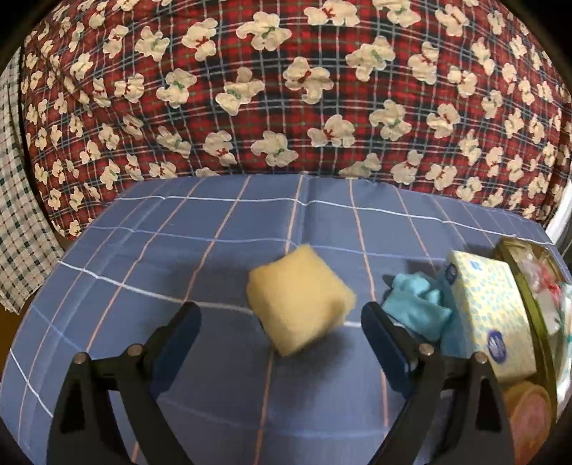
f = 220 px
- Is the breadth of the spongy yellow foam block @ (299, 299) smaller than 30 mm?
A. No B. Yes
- A
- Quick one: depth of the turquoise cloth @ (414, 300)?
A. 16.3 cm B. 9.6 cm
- A
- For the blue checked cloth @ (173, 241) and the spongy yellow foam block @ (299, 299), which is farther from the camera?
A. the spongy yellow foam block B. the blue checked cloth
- B
